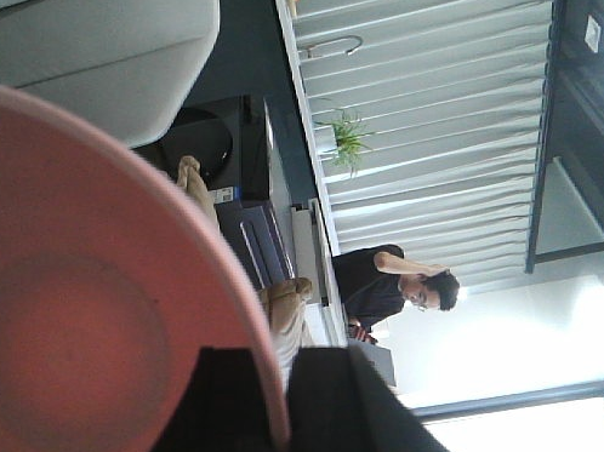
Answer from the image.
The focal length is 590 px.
Where along the depth axis is point <6, 108>, counting from the camera, in m? Just the number.
0.111

how far apart point <101, 136> and point <301, 405>
(Unit: m) Just the number.
0.059

Checking: how far is point <101, 136> from my camera right now, in m? Just the number.
0.106

How distant is point <6, 108> from point <214, 21>, in m? Just the number.
1.047

Say whether point <214, 21> is located less than 0.7 metres from the camera that shot this. Return a boolean.
false

Checking: how far is point <170, 86> from point <291, 413>, in m? Just the number.
1.022

